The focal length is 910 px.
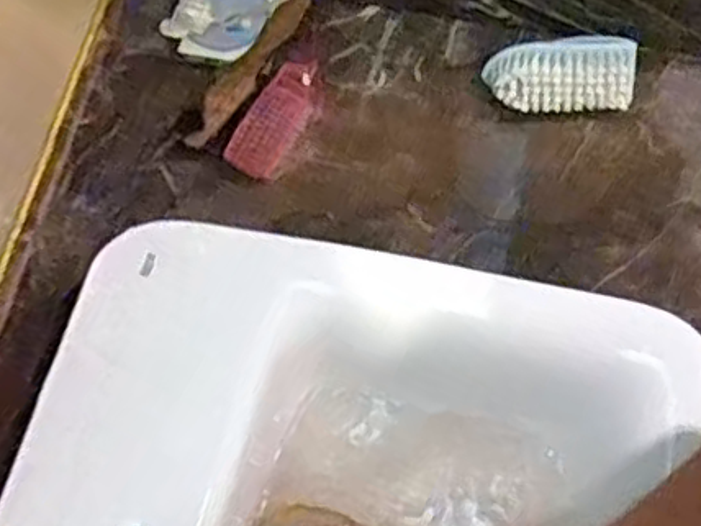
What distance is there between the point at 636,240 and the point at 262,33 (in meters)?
0.376

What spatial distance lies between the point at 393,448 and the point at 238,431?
11.5 cm

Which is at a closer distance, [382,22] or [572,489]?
[572,489]

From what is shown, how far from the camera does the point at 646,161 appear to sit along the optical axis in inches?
29.48

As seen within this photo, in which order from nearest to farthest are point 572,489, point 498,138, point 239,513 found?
1. point 572,489
2. point 239,513
3. point 498,138

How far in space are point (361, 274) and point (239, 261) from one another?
89 mm

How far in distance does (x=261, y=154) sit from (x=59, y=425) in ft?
0.859

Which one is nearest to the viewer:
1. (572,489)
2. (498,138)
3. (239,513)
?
(572,489)

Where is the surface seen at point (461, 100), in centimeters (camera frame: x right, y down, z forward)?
(9.7, -14.2, 79.0)

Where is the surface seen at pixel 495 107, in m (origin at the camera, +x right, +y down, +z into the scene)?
(0.127, -0.136, 0.784)

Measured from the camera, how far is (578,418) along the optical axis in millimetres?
638

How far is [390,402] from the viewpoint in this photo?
689mm

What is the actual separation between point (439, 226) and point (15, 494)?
36.2 cm

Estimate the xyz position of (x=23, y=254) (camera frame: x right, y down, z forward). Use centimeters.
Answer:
(-22.9, -0.7, 71.9)

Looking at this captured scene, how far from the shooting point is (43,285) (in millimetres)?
736

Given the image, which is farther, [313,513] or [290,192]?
[290,192]

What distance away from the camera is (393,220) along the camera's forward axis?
0.773 m

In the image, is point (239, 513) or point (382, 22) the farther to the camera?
point (382, 22)

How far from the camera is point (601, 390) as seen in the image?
0.631m

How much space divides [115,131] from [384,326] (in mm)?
277

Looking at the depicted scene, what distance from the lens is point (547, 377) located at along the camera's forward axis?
64.6 cm

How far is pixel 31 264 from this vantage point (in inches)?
28.60

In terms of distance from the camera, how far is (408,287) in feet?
2.199
